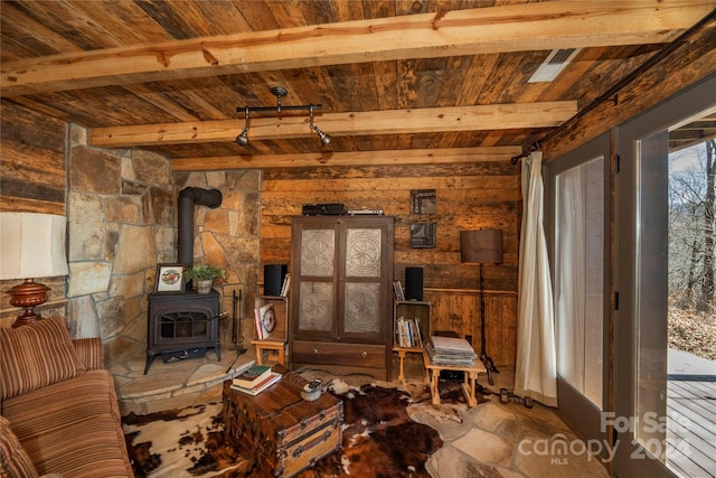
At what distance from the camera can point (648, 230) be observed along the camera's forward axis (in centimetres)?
149

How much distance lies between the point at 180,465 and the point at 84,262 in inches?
81.0

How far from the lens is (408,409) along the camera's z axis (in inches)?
90.6

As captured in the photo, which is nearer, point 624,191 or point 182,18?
point 182,18

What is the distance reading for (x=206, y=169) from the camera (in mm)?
3439

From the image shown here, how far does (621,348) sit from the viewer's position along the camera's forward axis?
1.62 metres

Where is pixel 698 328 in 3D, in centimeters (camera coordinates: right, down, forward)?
(159, 42, 127)

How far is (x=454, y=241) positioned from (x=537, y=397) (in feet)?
5.29

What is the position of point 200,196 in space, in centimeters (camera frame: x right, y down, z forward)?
(-187, -51, 324)

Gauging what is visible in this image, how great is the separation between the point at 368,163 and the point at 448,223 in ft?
3.76

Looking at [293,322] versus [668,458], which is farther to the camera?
[293,322]

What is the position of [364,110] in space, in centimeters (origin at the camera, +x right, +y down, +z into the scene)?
(5, -105, 221)

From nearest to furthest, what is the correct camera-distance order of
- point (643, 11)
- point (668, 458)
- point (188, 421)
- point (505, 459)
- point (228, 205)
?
point (643, 11) < point (668, 458) < point (505, 459) < point (188, 421) < point (228, 205)

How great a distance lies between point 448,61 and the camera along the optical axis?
5.17ft

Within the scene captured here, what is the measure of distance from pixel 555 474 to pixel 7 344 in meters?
3.35

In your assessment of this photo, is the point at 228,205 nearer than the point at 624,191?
No

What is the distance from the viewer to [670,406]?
139 cm

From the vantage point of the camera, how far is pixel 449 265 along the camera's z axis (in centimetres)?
312

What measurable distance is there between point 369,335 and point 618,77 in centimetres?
272

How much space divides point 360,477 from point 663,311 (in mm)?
1904

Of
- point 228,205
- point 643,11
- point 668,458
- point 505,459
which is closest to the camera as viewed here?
point 643,11

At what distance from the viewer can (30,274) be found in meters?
1.66

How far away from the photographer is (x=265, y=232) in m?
3.45
